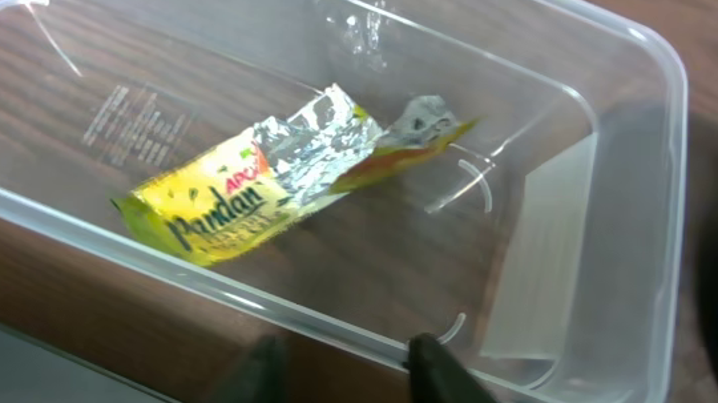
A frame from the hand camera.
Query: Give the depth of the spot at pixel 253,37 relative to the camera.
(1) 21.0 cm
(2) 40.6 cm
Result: (1)
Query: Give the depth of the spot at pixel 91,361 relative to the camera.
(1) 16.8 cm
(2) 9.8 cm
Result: (1)
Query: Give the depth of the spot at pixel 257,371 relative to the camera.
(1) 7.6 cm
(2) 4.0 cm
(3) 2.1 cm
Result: (1)
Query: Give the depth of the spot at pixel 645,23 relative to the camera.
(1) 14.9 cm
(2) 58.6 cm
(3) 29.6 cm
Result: (3)
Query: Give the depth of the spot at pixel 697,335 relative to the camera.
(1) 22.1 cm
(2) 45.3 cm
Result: (1)
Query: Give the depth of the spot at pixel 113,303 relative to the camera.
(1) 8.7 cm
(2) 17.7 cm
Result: (2)
